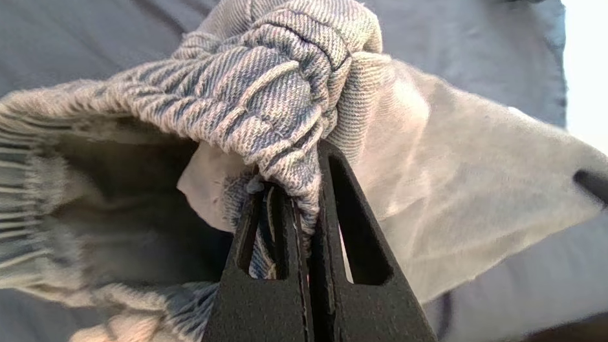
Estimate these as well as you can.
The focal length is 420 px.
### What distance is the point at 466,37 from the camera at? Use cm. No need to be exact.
91 cm.

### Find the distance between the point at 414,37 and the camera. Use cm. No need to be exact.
79 cm.

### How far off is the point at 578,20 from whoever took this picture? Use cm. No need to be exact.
129 cm.

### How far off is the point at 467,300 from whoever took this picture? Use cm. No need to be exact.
70 cm.

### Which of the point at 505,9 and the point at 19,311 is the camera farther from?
The point at 505,9.

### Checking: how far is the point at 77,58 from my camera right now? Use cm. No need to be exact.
39 cm.

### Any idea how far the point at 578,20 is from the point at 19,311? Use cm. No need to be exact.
152 cm.

